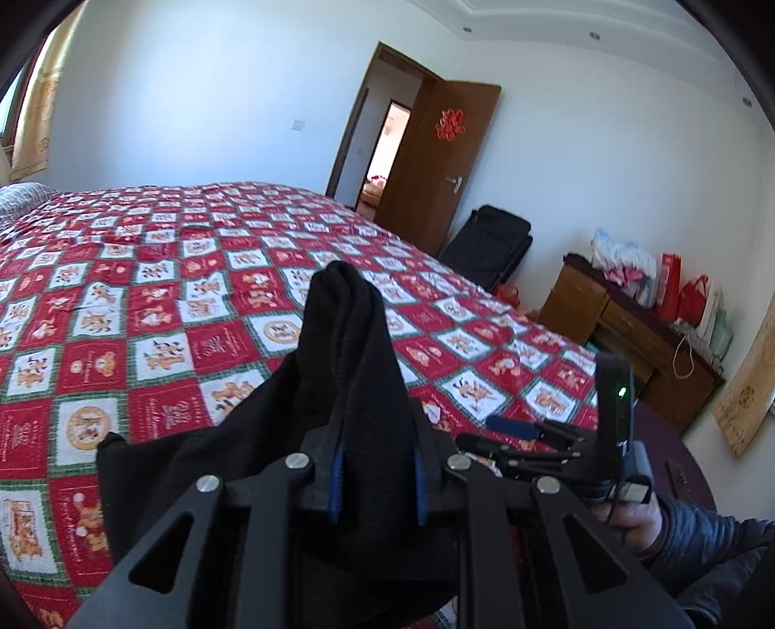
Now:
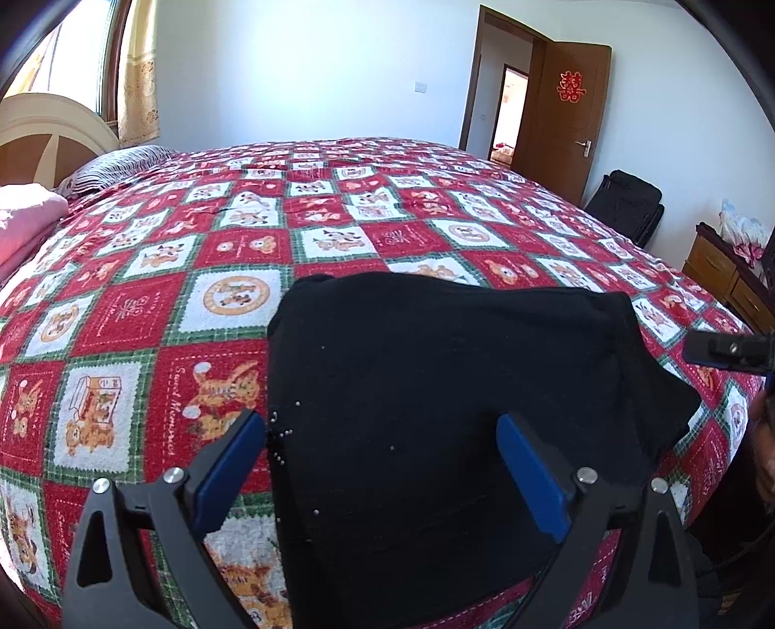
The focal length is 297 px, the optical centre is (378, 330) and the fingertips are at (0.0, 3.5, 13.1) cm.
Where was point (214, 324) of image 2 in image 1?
[78, 458]
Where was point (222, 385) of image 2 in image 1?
[94, 512]
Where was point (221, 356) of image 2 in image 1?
[88, 488]
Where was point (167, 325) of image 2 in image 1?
[47, 458]
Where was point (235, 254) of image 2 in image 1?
[83, 378]
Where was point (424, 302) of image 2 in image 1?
[188, 459]
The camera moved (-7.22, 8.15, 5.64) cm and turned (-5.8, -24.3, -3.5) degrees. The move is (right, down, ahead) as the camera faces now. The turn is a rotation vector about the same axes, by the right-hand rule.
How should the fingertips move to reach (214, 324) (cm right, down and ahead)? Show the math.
Same point in image 1: (78, 458)
Lens distortion: too large to triangulate
Depth ≈ 18.0 cm
Right of the camera ≈ -11.2 cm
Down from the camera ≈ -0.4 cm
From the fingertips = (right, down, depth) - fingertips = (-11.2, -0.4, 18.0) - (0.0, 3.5, 13.1) = (-11.2, -3.9, 4.9) cm
Would the fingertips close on that exact spot? no
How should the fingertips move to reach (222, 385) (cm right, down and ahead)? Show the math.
Same point in image 1: (94, 512)
Lens distortion: too large to triangulate
Depth ≈ 14.6 cm
Right of the camera ≈ -8.6 cm
Down from the camera ≈ 3.1 cm
From the fingertips = (right, down, depth) - fingertips = (-8.6, 3.1, 14.6) - (0.0, 3.5, 13.1) = (-8.6, -0.4, 1.5) cm
Would the fingertips close on that exact spot? no
